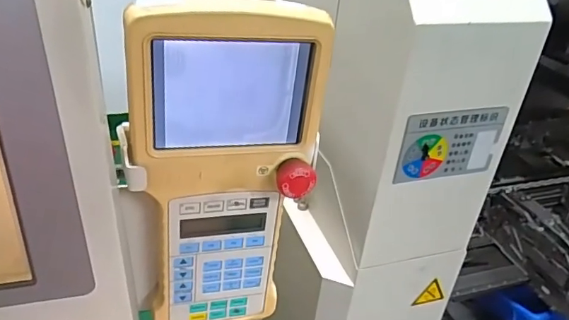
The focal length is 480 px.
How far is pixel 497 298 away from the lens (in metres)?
1.129

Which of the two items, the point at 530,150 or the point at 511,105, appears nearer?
the point at 511,105

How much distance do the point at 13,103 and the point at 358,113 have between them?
1.542 feet

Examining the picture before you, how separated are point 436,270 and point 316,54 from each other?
0.552 m

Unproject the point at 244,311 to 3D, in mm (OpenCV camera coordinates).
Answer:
(-36, 139, 438)

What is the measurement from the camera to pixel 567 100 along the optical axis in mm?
1774

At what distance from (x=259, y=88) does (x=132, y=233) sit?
0.555 ft

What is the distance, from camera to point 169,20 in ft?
0.918

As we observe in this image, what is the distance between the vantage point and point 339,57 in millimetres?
690

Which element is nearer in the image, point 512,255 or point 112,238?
point 112,238

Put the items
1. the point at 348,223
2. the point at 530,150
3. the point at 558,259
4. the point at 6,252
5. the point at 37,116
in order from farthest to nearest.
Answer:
the point at 530,150
the point at 558,259
the point at 348,223
the point at 6,252
the point at 37,116

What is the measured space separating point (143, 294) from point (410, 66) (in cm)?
36.9

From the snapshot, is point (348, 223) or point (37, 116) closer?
point (37, 116)

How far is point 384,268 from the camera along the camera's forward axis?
71.7 cm

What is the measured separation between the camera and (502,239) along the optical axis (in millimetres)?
1122

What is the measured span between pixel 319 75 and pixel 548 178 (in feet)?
3.659

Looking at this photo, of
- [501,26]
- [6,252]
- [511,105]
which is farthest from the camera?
[511,105]

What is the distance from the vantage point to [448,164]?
0.640 meters

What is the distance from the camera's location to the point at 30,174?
0.906 ft

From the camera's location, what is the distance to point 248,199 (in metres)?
0.371

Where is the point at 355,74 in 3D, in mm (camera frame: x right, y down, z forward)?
(98, -118, 658)

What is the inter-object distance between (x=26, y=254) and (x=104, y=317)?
7.7cm

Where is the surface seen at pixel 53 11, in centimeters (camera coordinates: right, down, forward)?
(-11.4, -7.3, 23.2)
